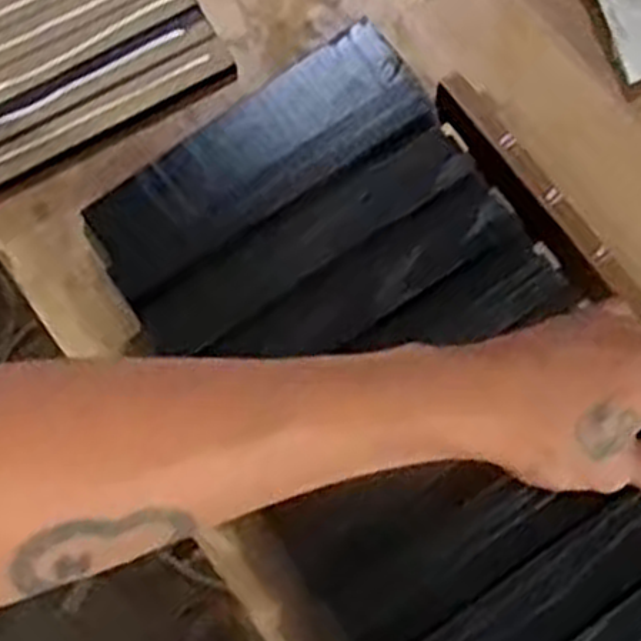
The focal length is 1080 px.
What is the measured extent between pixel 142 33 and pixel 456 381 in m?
0.299

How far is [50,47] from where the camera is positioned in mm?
591

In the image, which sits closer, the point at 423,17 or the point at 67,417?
the point at 67,417

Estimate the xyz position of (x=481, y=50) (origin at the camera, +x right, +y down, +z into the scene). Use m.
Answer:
(0.089, -0.149, 0.587)

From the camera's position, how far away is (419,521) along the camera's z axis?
486 millimetres

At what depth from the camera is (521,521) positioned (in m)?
0.484

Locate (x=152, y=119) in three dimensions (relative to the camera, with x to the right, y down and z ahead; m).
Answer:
(-0.092, -0.110, 0.582)

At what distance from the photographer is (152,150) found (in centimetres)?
58.3

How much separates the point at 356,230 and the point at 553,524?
0.165 meters

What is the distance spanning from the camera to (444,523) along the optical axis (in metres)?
0.486

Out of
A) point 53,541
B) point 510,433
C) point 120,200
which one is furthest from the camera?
point 120,200

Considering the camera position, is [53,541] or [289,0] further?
[289,0]

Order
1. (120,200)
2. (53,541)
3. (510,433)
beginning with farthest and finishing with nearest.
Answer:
(120,200) > (510,433) > (53,541)

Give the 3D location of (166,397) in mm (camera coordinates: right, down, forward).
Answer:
(-52, 26, 365)

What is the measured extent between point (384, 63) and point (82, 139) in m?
0.169

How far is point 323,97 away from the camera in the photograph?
0.569 m

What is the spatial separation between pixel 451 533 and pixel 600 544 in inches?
2.59

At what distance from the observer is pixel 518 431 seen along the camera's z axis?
0.407 metres

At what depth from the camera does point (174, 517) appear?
1.204 feet

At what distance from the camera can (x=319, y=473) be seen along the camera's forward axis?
1.294 feet

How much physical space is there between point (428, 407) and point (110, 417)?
0.386ft

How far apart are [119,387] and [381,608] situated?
0.185 metres

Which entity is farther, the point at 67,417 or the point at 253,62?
the point at 253,62
